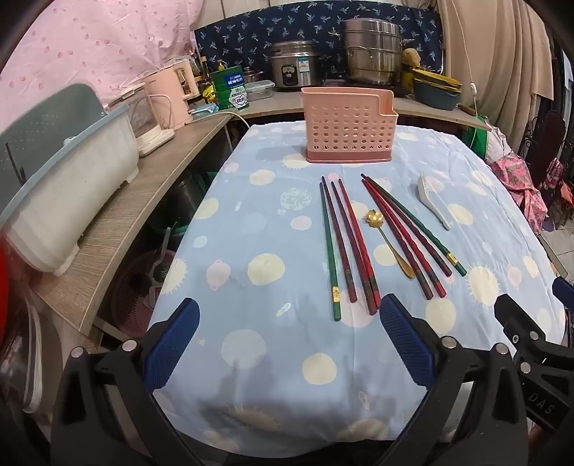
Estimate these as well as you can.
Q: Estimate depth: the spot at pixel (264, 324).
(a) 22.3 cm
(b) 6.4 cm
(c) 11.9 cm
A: a
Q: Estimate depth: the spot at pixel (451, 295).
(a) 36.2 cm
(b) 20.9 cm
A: b
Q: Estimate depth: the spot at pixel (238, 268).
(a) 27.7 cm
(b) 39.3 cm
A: a
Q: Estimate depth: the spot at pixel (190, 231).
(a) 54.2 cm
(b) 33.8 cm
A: b
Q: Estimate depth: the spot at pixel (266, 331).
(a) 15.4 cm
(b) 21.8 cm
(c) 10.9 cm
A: b
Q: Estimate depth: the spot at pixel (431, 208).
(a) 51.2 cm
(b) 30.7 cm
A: b
